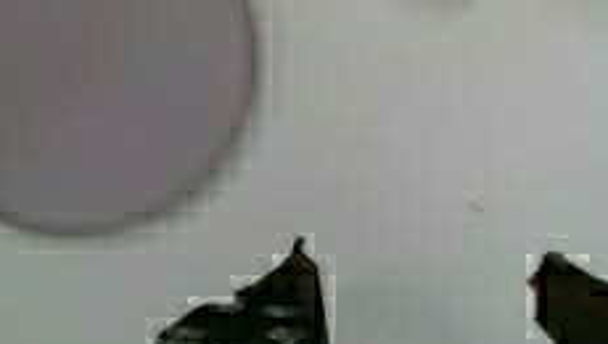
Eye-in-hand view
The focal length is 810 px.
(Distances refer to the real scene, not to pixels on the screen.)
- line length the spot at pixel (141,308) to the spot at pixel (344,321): 13.1 cm.
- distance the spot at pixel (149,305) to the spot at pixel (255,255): 7.5 cm.
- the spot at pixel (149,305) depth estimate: 52.3 cm.
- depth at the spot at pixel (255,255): 52.7 cm.
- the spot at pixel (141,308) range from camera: 52.2 cm.
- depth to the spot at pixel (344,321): 53.3 cm.
